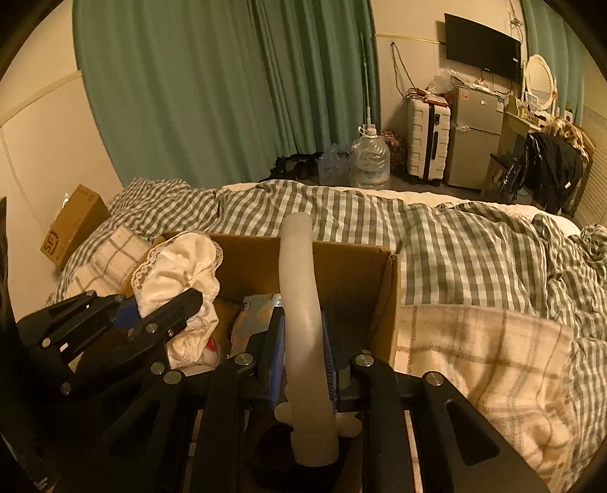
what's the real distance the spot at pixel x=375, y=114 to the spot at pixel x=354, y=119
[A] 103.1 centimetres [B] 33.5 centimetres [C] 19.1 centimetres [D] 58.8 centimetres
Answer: C
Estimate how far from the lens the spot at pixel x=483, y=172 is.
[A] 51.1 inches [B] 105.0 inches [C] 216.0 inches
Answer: A
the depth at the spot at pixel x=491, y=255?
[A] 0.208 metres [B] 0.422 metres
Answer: A
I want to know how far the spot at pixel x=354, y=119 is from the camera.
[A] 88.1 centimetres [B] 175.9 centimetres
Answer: B
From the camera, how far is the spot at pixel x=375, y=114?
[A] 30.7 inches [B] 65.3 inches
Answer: B
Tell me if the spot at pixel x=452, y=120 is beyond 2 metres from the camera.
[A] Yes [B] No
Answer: B
